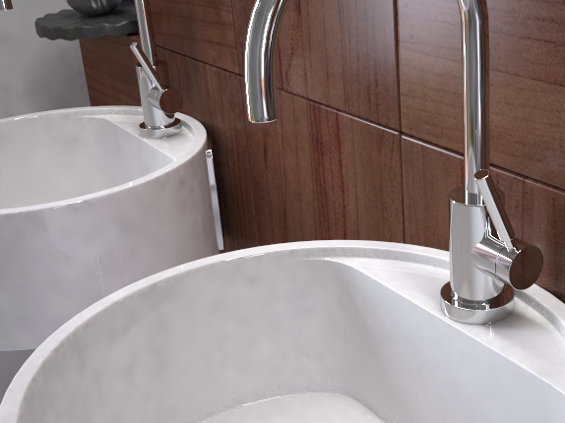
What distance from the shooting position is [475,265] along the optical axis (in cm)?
64

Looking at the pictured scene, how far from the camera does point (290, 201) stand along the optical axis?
1.02 m

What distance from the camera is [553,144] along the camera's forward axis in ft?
2.06

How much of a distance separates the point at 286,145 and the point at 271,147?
0.13 feet

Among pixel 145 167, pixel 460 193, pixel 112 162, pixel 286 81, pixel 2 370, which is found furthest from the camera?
pixel 2 370

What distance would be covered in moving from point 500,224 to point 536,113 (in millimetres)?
98

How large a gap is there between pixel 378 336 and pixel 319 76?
28 cm

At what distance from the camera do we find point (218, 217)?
3.73ft

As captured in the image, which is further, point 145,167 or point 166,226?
point 145,167

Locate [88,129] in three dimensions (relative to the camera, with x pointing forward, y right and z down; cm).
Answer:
(131, -29, -12)

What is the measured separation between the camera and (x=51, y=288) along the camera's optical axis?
38.2 inches

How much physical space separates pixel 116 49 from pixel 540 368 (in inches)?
39.4

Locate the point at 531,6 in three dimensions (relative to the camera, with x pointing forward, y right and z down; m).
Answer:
(0.61, 0.18, -0.15)

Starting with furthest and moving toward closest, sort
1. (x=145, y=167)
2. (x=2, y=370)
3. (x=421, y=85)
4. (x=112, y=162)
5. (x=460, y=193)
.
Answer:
(x=2, y=370) > (x=112, y=162) > (x=145, y=167) > (x=421, y=85) > (x=460, y=193)

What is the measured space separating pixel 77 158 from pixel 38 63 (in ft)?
1.03

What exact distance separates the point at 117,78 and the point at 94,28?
0.45ft

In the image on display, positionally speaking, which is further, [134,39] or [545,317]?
[134,39]

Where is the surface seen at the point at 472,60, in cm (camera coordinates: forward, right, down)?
(60, 13, -10)

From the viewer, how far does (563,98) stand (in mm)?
609

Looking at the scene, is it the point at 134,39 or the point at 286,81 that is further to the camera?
the point at 134,39

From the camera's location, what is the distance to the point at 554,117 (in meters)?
0.62

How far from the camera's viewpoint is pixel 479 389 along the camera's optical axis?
650mm

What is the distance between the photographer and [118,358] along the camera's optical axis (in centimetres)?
74
